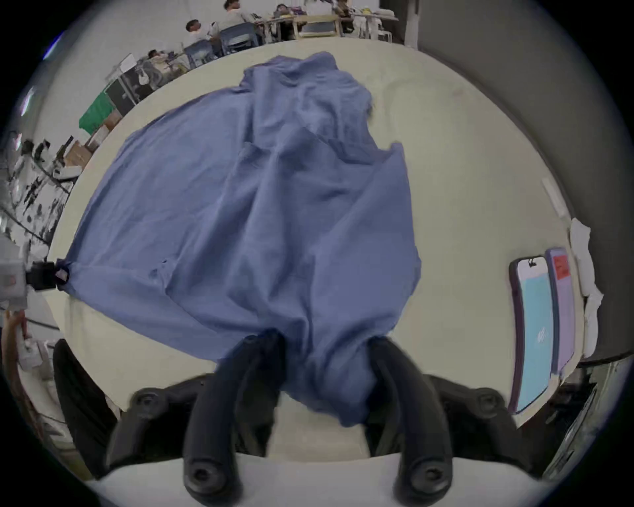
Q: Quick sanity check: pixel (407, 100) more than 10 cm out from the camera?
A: yes
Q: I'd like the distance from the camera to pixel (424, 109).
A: 21.8 cm
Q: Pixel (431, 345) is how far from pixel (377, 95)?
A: 35.4 cm
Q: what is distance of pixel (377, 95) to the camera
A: 22.9 cm
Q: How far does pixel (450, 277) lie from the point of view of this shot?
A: 13.4 cm
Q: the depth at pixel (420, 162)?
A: 17.1 cm
